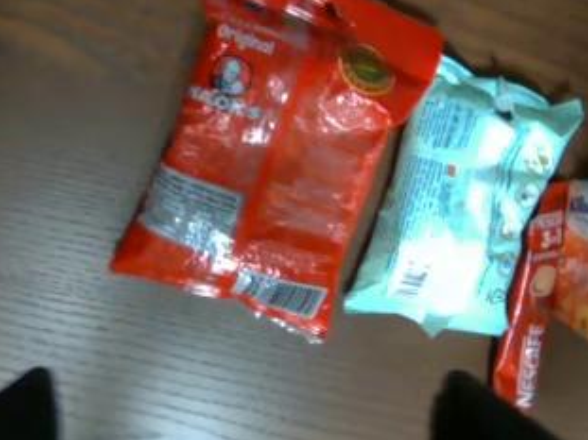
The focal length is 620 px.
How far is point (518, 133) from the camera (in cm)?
28.6
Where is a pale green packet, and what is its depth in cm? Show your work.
Location: (486, 131)
Edge pixels: (423, 325), (508, 83)
Size in pixels = √((508 - 423)² + (325 - 83)²) = 256 px
Actual size ≈ 12.6 cm
Distance = focal length · actual size / size in pixels = 620 · 12.6 / 256 = 30.5 cm
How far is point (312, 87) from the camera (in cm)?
26.2
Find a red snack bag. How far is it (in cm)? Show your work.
Location: (318, 63)
Edge pixels: (185, 100), (376, 165)
Size in pixels = √((376 - 185)² + (165 - 100)²) = 202 px
Actual size ≈ 8.9 cm
Distance = focal length · actual size / size in pixels = 620 · 8.9 / 202 = 27.3 cm
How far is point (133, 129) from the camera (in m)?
0.293
